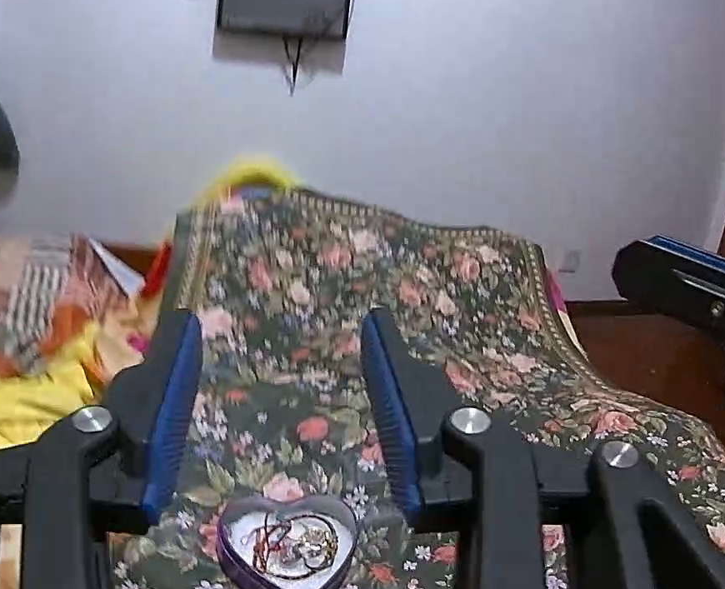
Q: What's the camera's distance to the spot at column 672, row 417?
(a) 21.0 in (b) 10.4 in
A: (a) 21.0 in
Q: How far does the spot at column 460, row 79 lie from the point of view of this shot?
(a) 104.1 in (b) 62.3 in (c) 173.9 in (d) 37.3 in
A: (b) 62.3 in
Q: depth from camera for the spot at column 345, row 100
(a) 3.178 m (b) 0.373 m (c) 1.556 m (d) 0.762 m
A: (c) 1.556 m
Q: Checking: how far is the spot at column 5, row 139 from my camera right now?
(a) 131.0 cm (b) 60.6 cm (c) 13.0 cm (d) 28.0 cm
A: (a) 131.0 cm
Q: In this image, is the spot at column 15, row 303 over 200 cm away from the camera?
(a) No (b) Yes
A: (a) No
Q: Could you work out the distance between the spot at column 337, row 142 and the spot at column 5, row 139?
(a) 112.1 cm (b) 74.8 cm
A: (a) 112.1 cm
